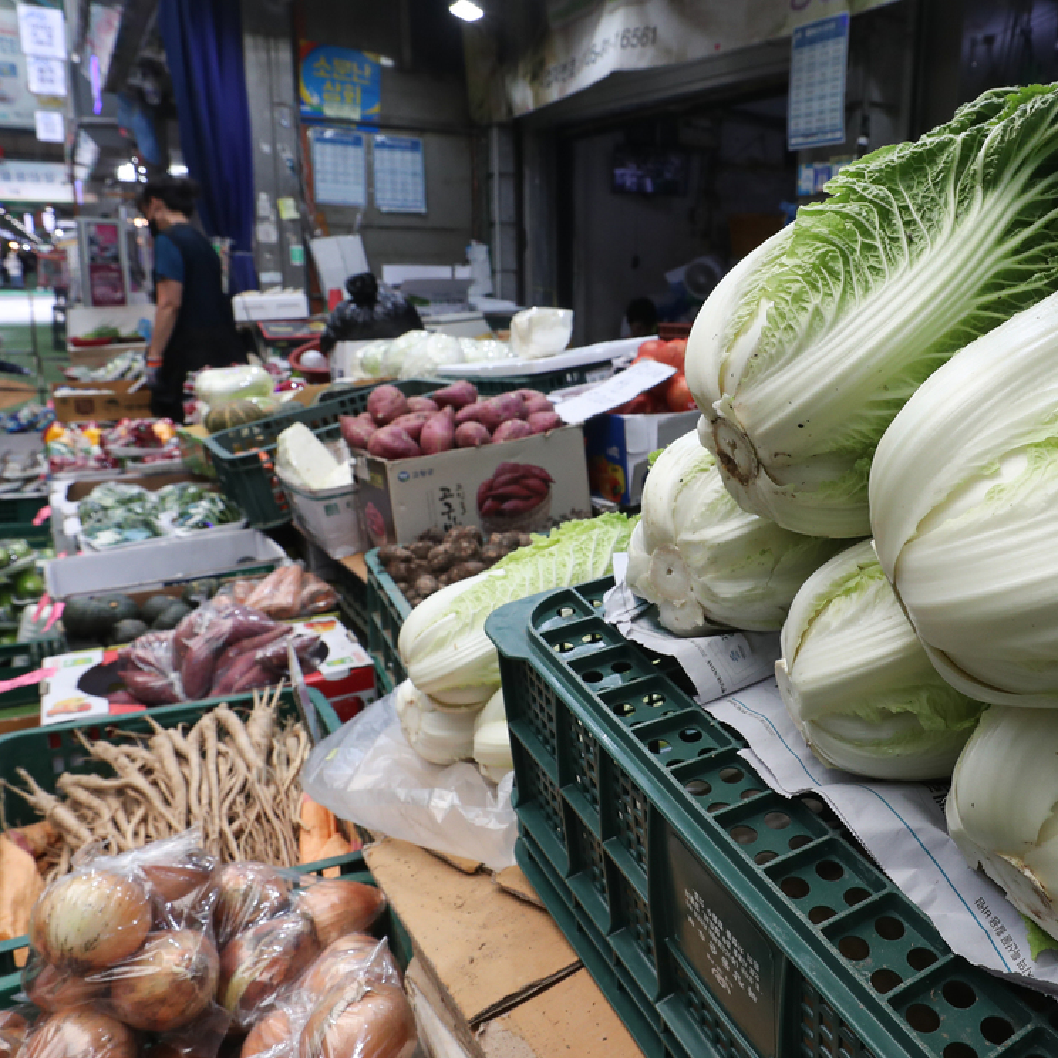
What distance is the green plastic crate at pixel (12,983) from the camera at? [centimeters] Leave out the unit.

89.1

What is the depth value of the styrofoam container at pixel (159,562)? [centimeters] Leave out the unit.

187.1

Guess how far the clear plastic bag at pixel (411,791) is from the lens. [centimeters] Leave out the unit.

96.0

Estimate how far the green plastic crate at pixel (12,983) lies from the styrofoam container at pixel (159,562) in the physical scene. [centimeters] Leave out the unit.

108.5

